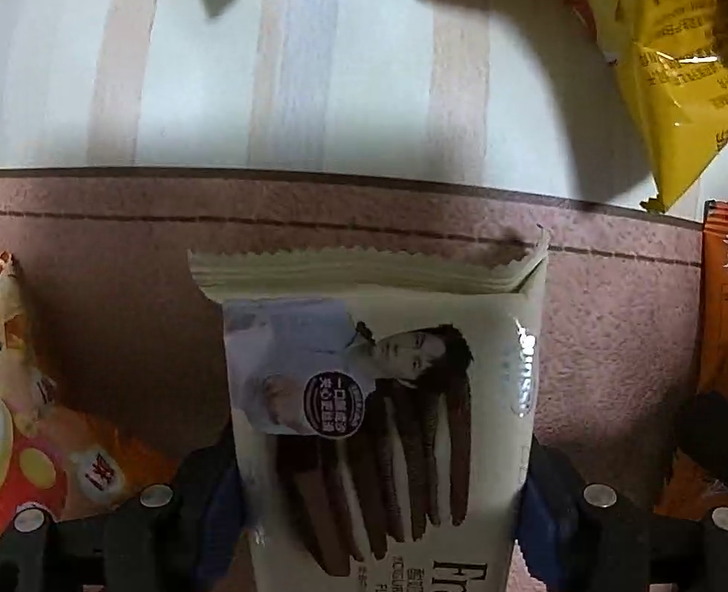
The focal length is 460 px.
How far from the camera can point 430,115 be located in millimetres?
109

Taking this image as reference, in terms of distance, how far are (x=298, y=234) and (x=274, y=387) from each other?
1.88 inches

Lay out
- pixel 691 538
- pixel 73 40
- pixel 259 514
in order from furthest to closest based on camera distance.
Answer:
1. pixel 73 40
2. pixel 259 514
3. pixel 691 538

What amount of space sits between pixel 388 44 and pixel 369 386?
0.09 meters

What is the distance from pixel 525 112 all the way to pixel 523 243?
3.5 cm

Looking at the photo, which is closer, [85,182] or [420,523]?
[420,523]

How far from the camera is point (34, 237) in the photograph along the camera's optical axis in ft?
0.40

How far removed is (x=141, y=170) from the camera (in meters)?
0.12

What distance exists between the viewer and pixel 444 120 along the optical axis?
0.11 meters

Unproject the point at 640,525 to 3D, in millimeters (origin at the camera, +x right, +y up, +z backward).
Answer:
(48, -41, -62)

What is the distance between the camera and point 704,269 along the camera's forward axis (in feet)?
0.37

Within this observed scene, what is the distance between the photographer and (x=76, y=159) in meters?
0.12

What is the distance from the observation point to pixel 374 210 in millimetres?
116

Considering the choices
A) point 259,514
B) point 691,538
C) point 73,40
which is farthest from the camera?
point 73,40

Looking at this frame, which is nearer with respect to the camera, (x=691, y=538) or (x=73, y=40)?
(x=691, y=538)

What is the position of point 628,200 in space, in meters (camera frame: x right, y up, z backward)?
(0.074, 0.026, -0.111)

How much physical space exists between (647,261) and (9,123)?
212 millimetres

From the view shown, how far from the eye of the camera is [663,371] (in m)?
0.12

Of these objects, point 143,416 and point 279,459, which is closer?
point 279,459

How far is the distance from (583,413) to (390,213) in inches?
3.21

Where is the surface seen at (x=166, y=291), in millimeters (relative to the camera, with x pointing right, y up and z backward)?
(-56, 1, -122)

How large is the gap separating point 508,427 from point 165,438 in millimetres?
103

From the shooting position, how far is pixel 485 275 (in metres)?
0.08
